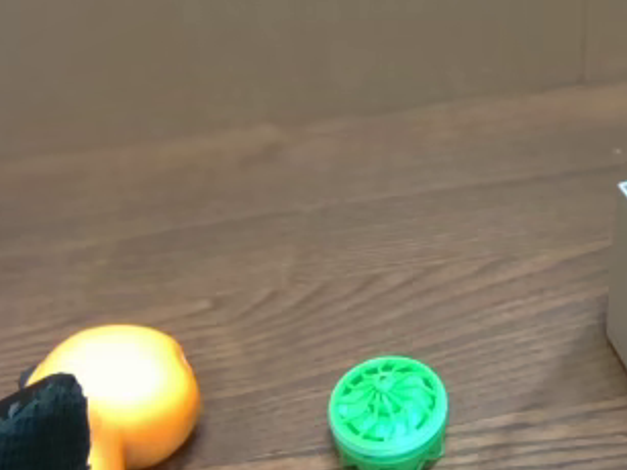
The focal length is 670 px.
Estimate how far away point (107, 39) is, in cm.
55.7
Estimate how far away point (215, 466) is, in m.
0.292
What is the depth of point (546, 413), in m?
0.302
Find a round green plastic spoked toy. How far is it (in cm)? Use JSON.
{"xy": [387, 397], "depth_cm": 28.7}
